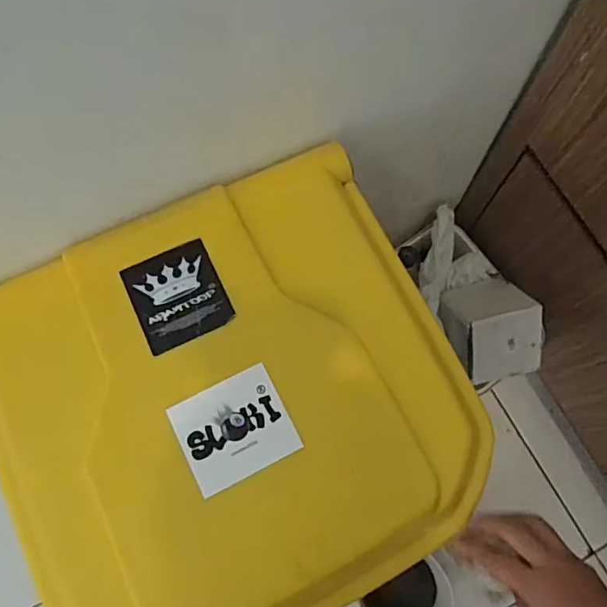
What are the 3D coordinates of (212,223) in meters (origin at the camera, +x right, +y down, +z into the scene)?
(-0.085, -0.073, 0.500)

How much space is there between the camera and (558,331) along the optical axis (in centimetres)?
83.6

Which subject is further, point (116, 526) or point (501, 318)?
point (501, 318)

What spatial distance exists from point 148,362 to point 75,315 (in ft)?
0.267

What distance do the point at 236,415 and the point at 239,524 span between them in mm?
87

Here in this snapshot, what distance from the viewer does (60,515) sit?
1.409 feet

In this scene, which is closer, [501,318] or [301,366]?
[301,366]

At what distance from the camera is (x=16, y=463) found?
45.4 centimetres

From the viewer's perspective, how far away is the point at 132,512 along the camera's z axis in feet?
1.391

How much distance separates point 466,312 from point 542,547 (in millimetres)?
453

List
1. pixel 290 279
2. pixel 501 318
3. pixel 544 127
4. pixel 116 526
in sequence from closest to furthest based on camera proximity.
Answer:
pixel 116 526 → pixel 290 279 → pixel 544 127 → pixel 501 318

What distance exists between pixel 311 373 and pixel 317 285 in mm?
83

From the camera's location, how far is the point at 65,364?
18.20 inches

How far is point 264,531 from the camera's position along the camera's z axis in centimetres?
41.9

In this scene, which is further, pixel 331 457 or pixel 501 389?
pixel 501 389

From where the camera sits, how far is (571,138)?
62.7 centimetres

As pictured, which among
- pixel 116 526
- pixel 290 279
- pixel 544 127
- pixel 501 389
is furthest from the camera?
pixel 501 389

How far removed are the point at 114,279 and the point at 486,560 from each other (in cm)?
39.9

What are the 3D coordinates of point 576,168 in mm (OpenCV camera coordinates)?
(334, -164, 642)

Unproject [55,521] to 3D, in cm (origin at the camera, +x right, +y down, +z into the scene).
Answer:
(-20.2, 17.9, 42.9)

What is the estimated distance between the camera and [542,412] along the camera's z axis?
1021 mm

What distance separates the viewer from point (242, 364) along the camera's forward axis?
46.0 cm

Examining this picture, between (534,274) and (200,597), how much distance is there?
26.46 inches
